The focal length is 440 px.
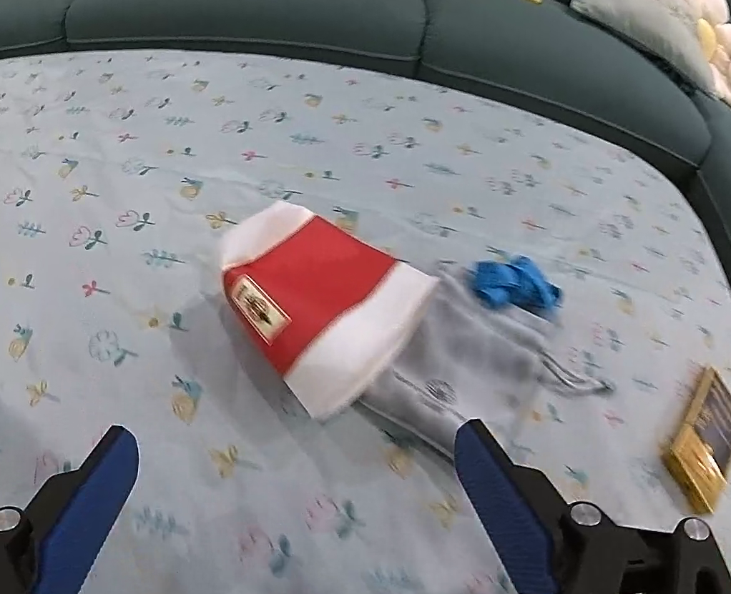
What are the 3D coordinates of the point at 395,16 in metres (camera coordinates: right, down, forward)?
(0.072, -0.486, 0.657)

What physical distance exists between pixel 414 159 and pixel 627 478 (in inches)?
9.59

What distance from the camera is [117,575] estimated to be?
0.13m

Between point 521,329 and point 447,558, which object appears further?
point 521,329

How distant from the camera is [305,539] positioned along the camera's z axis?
0.15 metres

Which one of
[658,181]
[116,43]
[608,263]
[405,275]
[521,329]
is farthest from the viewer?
[116,43]

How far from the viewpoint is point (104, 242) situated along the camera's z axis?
213 millimetres

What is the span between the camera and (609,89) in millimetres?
693

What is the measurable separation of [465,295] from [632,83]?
0.81m

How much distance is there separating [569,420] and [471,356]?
65 mm

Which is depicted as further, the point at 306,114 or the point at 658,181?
the point at 658,181

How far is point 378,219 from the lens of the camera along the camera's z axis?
0.26 m

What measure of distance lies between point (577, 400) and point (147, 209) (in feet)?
0.87

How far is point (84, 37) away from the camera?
61.3 cm

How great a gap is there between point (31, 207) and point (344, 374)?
227 mm

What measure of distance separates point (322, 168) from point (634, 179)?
0.31 meters

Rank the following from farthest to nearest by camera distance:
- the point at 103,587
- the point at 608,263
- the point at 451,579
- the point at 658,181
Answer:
the point at 658,181
the point at 608,263
the point at 451,579
the point at 103,587

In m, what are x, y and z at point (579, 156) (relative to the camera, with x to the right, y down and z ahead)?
(0.199, -0.126, 0.356)

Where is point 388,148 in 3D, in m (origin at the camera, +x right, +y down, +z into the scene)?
(0.018, -0.105, 0.301)

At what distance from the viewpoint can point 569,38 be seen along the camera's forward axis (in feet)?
2.32

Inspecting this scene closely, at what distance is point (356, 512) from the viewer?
0.16 m

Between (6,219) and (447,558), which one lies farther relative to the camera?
(6,219)

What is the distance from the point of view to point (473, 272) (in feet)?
0.76
